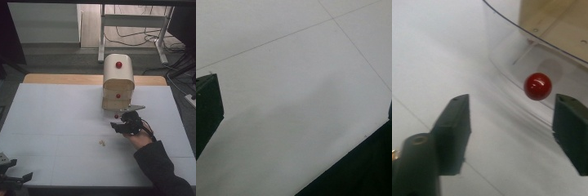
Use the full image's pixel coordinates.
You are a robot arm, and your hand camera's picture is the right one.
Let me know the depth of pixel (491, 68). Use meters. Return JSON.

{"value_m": 0.187}

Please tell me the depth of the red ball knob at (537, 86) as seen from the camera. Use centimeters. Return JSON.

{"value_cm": 9.1}

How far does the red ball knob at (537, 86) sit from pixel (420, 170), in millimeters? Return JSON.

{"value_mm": 65}

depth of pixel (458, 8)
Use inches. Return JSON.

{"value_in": 9.4}

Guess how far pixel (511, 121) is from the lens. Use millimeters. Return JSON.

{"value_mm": 157}

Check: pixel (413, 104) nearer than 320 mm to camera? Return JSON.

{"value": true}

